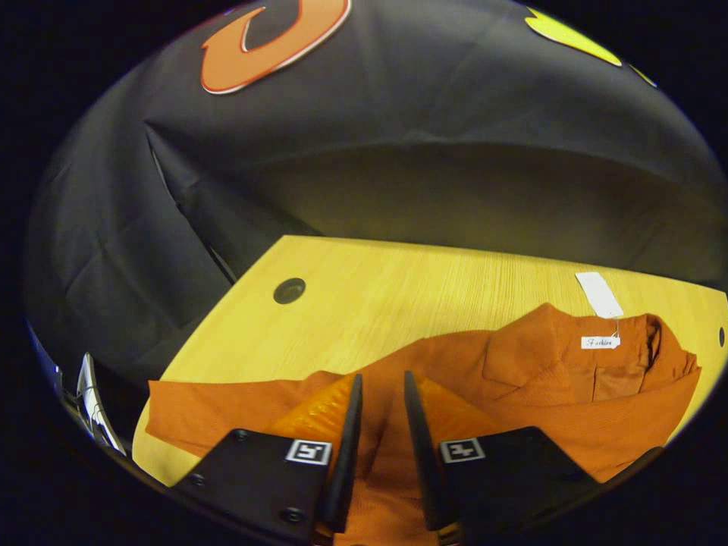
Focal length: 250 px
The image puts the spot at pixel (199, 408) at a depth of 21.0 cm.
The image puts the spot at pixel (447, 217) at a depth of 30.6 cm.
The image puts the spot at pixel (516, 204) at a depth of 24.0 cm.
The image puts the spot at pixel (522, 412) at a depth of 13.6 cm.
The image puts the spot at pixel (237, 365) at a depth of 26.4 cm.
